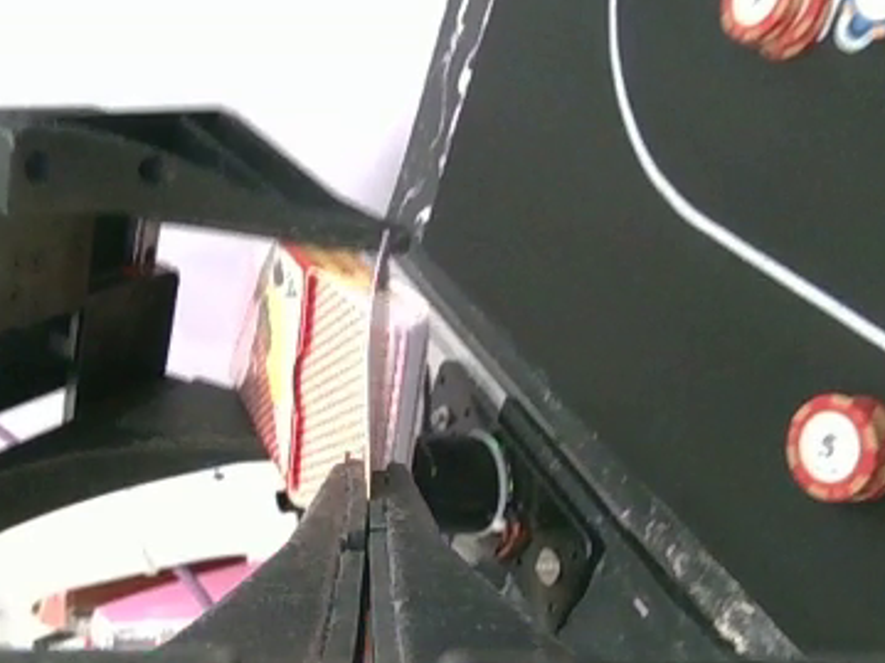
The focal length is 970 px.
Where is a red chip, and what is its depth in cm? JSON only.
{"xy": [849, 449], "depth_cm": 36.0}
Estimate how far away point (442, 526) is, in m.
0.57
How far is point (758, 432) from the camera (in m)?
0.43
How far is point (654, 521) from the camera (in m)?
0.49
